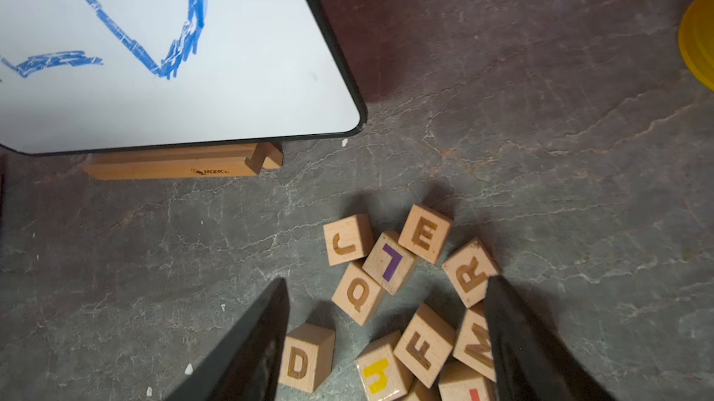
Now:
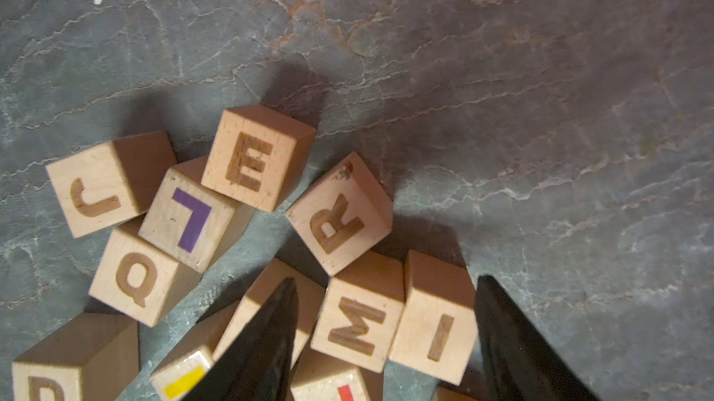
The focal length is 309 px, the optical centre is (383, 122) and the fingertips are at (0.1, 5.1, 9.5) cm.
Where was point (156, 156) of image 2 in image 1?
[366, 227]
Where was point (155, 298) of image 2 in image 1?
[366, 307]
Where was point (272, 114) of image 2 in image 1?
[432, 209]
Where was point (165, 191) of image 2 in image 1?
[379, 245]
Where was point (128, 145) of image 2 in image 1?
[360, 219]
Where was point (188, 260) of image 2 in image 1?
[386, 286]
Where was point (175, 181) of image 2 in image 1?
[385, 240]
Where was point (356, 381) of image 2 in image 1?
[482, 387]
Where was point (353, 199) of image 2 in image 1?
[481, 260]
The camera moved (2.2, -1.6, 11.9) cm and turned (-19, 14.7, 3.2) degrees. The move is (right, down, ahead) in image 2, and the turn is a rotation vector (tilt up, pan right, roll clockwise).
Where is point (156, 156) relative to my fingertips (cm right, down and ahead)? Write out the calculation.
In image 1: (366, 227)
Lens distortion: small
Corrected for the turn = (366, 227) rotated by (19, -14.7, -3.2) degrees = (289, 125)
Disparity in x = 289 - 156 = 133 px
Pixels from centre = 289 - 383 = -94 px
Depth = (focal length · move right - pixels from centre · move ahead) / disparity = (309 · 2.2 - (-94) · 11.9) / 133 = (679.8 - (-1118.6)) / 133 = 1798.4 / 133 = 13.5 cm
Right of the camera = (x - centre x) · depth / focal length = (156 - 383) · 13.5 / 309 = -9.9 cm
Down from the camera = (y - centre y) · depth / focal length = (156 - 122) · 13.5 / 309 = 1.5 cm
Offset = (right, down, depth) - fingertips = (-9.9, 1.5, 13.5) - (0.1, 5.1, 9.5) = (-10.0, -3.6, 4.0) cm
Between the fingers? no
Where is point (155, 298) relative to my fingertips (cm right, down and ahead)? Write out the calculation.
In image 1: (366, 307)
Lens distortion: small
Corrected for the turn = (366, 307) rotated by (19, -14.7, -3.2) degrees = (297, 194)
Disparity in x = 297 - 155 = 142 px
Pixels from centre = 297 - 383 = -86 px
Depth = (focal length · move right - pixels from centre · move ahead) / disparity = (309 · 2.2 - (-86) · 11.9) / 142 = (679.8 - (-1023.4)) / 142 = 1703.2 / 142 = 12.0 cm
Right of the camera ≈ -8.9 cm
Down from the camera ≈ 6.4 cm
Offset = (right, down, depth) - fingertips = (-8.9, 6.4, 12.0) - (0.1, 5.1, 9.5) = (-9.0, 1.3, 2.5) cm
Between the fingers? no
